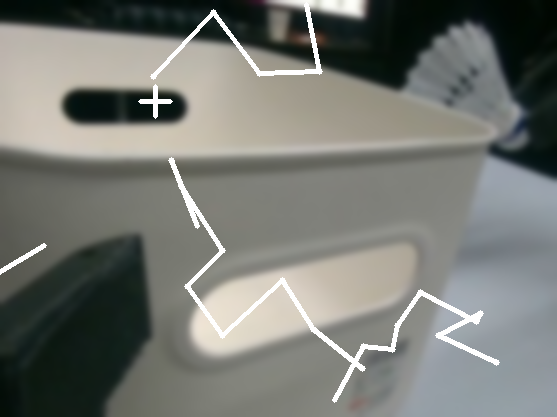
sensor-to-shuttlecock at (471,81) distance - 25.5 centimeters.
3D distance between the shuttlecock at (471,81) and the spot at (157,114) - 127.2 centimeters.
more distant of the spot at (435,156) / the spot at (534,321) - The spot at (534,321).
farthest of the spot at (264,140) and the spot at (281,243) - The spot at (264,140).
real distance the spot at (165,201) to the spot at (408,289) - 11.0 centimeters.
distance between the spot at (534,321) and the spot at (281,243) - 26.6 centimeters.
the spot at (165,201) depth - 11.3 centimeters.
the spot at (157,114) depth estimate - 142.1 centimeters.
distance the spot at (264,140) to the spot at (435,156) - 20.6 centimeters.
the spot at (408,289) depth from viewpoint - 18.1 centimeters.
